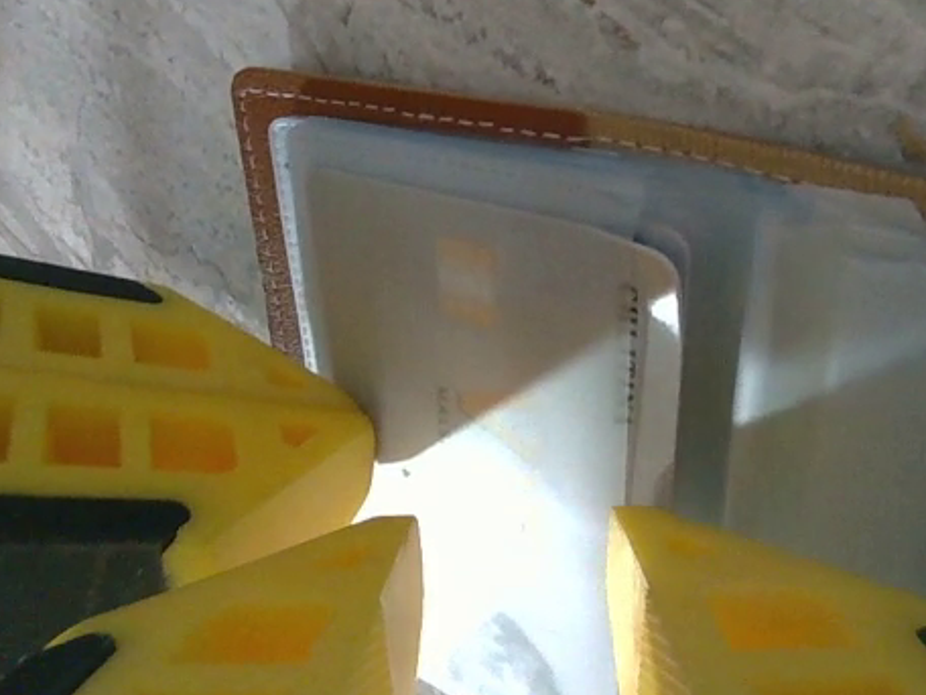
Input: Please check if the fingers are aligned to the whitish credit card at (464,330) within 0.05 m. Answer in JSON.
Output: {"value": true}
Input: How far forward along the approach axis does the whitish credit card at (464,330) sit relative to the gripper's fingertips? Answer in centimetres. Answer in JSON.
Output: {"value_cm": 1.7}
